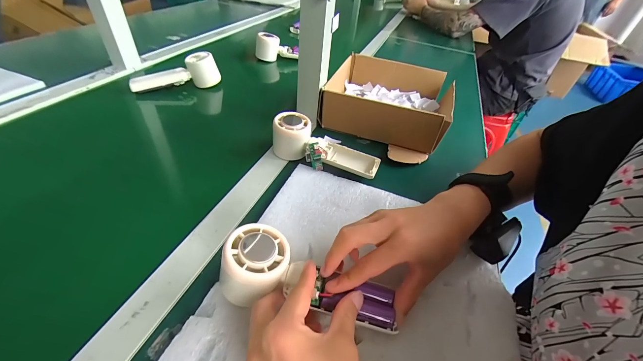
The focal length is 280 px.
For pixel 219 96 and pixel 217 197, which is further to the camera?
pixel 217 197

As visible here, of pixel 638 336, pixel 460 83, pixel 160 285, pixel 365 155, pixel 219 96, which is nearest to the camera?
pixel 638 336

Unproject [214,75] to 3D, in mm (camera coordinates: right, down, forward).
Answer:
(-224, -219, 578)

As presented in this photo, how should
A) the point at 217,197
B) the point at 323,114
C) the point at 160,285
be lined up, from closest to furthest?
1. the point at 160,285
2. the point at 323,114
3. the point at 217,197

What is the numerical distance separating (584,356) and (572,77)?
73.55 inches

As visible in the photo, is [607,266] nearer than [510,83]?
Yes

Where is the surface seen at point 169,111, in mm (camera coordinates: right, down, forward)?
(-367, -167, 672)

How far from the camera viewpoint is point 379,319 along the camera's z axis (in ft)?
0.804

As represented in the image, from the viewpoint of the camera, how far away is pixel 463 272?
30.4cm

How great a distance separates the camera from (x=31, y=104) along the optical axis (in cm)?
48.8

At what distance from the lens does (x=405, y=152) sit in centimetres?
46.9

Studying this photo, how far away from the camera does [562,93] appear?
1.567m

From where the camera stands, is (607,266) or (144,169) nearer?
(607,266)

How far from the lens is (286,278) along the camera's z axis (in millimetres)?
247

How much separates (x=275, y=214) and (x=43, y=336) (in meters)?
0.502

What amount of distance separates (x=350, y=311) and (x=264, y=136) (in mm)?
572

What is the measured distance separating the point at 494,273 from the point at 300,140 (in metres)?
0.291

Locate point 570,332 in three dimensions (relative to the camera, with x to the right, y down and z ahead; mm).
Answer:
(192, 118, 218)

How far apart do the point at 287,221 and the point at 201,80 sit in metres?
0.403

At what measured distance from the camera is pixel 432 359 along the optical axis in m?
0.241

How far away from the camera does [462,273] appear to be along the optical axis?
0.302m

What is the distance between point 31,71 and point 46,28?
62.2 cm

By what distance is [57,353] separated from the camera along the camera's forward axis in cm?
47.9
